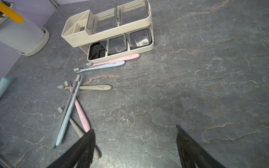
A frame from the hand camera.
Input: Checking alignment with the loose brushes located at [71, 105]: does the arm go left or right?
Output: left
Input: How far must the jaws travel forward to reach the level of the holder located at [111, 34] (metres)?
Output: about 0.20 m
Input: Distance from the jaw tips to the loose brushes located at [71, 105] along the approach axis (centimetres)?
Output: about 15 cm
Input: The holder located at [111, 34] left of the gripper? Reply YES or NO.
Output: YES
